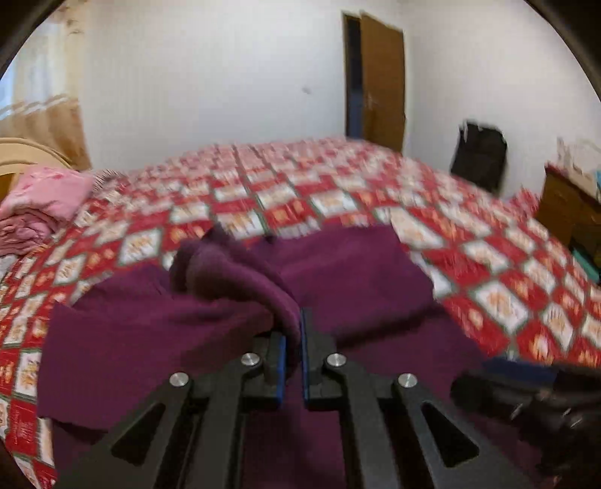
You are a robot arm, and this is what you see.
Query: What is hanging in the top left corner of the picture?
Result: A beige curtain
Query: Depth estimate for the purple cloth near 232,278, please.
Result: around 11.7 centimetres
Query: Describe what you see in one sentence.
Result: My black gripper is in front of a rumpled purple cloth on a bed with a red and white patterned cover, in a pale-walled room with an open door.
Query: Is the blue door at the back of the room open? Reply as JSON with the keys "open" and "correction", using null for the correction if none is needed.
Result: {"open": true, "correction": "The door is brown, not blue."}
